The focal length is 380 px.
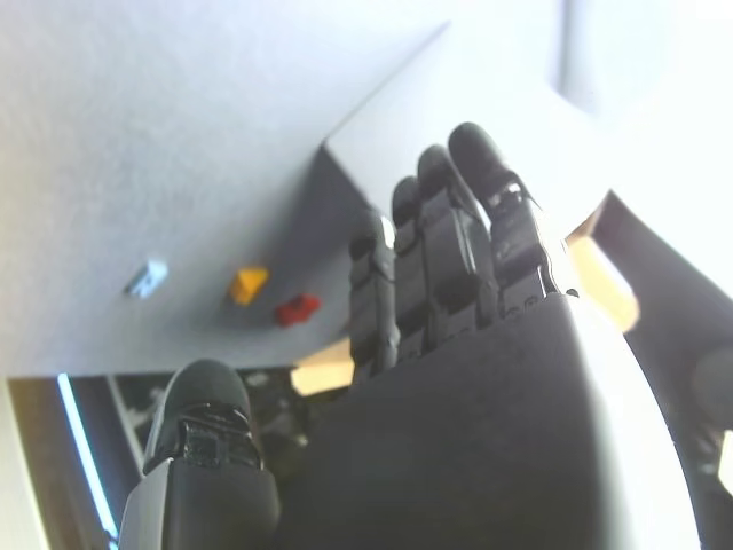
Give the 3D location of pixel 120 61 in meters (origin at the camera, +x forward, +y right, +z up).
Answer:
(0.194, -0.143, 0.122)

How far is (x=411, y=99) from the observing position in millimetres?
287

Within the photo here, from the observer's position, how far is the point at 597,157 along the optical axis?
9.10 inches

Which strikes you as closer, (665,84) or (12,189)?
(12,189)

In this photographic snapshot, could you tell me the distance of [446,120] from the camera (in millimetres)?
273

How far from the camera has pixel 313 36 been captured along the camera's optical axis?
0.789ft

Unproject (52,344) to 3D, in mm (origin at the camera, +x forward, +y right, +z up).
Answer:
(325, -298, -45)

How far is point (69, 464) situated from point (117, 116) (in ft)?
1.711

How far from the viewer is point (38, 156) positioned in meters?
0.206

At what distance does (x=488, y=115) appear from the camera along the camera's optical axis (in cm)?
26.2

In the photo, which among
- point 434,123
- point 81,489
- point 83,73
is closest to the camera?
point 83,73

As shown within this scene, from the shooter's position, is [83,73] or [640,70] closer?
[83,73]

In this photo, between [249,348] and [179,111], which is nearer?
[179,111]

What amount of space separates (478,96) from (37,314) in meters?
0.376

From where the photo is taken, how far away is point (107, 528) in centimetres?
48.6

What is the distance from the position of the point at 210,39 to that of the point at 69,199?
135 millimetres

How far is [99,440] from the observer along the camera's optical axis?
1.806 ft

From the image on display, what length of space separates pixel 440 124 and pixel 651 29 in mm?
217

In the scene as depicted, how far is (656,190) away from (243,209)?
0.479 m

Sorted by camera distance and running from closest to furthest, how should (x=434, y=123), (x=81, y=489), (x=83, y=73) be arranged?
1. (x=83, y=73)
2. (x=434, y=123)
3. (x=81, y=489)

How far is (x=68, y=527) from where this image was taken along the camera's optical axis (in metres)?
0.457

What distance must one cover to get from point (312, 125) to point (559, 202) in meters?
0.192

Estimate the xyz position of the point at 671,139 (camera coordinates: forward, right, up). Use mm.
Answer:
(391, 294, 161)
